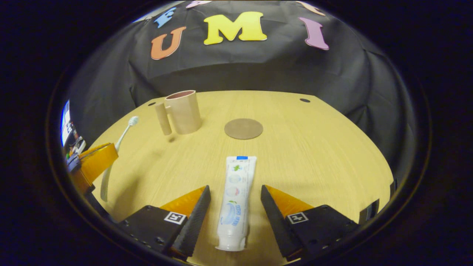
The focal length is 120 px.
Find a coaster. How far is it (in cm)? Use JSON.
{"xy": [243, 128], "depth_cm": 28.5}
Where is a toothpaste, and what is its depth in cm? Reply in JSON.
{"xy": [234, 201], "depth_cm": 12.6}
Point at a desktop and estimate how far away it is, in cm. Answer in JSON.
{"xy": [314, 147], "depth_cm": 21.7}
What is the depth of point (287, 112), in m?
0.369
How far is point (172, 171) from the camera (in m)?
0.179
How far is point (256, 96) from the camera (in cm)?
51.5
